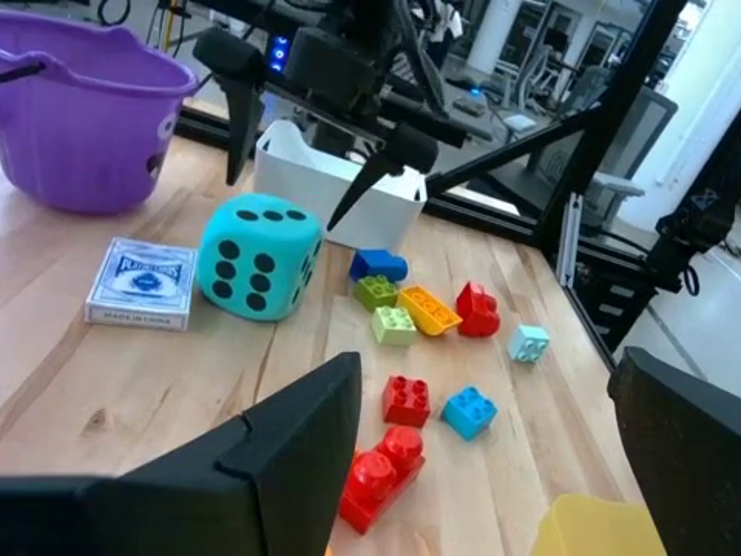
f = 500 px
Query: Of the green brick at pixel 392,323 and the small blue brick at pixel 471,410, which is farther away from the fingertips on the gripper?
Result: the green brick
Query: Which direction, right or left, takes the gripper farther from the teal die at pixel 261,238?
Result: right
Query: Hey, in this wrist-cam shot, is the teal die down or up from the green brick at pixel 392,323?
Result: up
